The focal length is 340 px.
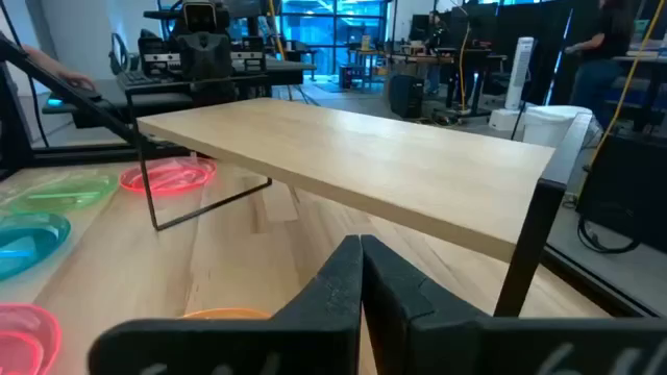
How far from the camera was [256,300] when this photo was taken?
32.6cm

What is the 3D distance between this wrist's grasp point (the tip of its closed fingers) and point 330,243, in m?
0.319

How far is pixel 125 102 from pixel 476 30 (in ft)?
12.892

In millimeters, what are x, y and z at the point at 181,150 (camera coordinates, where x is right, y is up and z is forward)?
(-310, 78, 700)

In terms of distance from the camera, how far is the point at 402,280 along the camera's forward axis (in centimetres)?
7.2

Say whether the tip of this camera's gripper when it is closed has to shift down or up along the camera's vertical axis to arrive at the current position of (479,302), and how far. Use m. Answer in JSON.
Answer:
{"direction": "down", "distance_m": 0.095}

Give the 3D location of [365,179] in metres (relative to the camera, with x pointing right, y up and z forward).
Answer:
(0.024, 0.006, 0.233)

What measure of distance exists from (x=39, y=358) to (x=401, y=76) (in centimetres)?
418.3

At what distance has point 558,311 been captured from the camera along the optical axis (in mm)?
320

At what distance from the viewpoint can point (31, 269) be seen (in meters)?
0.363

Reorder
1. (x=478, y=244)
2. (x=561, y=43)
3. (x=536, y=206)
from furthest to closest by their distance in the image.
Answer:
(x=561, y=43), (x=478, y=244), (x=536, y=206)

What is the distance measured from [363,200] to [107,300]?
0.914 feet

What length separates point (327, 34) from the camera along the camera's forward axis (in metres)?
4.187

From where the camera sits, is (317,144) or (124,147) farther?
(124,147)

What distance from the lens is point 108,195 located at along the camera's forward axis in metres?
0.533

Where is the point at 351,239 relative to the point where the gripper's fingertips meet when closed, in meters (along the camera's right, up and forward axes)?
(-0.004, 0.003, -0.007)

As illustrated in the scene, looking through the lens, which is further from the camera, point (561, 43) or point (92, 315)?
point (561, 43)

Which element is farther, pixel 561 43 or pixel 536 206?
pixel 561 43

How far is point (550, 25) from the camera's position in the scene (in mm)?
3390

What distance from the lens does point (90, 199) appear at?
0.519 metres

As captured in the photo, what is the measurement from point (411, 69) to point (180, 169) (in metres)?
4.019

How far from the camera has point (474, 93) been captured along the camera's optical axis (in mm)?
3977

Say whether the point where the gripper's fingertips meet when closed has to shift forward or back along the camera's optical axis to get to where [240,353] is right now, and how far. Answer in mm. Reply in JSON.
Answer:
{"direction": "back", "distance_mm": 74}

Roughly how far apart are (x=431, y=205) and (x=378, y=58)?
14.818 feet

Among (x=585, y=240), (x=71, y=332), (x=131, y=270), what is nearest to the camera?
(x=71, y=332)

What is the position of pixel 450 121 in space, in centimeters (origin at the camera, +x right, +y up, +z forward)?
(141.0, 78.4, 395.0)

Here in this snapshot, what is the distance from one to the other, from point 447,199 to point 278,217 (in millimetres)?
310
